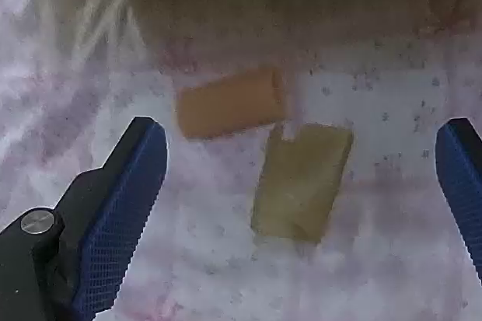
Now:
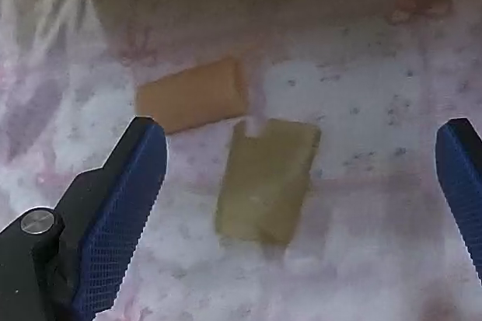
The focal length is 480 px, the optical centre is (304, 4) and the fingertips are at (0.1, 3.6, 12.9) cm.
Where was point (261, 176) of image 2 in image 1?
[296, 177]
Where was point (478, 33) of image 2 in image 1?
out of view
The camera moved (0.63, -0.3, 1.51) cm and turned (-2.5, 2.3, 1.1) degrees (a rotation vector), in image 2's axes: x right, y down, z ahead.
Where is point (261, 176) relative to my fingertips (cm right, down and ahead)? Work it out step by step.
Same point in image 1: (296, 177)
Lens distortion: small
Corrected for the turn = (296, 177) rotated by (2.5, -2.3, -1.1) degrees = (280, 154)
Parallax in y = 154 − 176 = -22 px
Pixels from centre = 154 − 4 = 150 px
Depth = (focal length × move down − pixels from centre × move ahead) ÷ parallax = (480 × (-0.3) − 150 × 1.51) ÷ (-22) = (-144 − 226.5) ÷ (-22) = -370.5 ÷ (-22) = 16.8 cm
Right of the camera ≈ -1.6 cm
Down from the camera ≈ 6.3 cm
From the fingertips = (right, down, depth) − fingertips = (-1.6, 6.3, 16.8) − (0.1, 3.6, 12.9) = (-1.7, 2.7, 3.9) cm
Would the fingertips close on that exact spot? no
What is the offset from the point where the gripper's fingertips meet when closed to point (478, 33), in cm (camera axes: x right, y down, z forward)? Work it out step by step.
Same point in image 1: out of view, so can't triangulate
Depth ≈ 15.0 cm
Right of the camera ≈ 5.7 cm
Down from the camera ≈ 0.9 cm
From the fingertips = (right, down, depth) − fingertips = (5.7, 0.9, 15.0) − (0.1, 3.6, 12.9) = (5.6, -2.7, 2.1) cm
Would the fingertips close on that exact spot? no
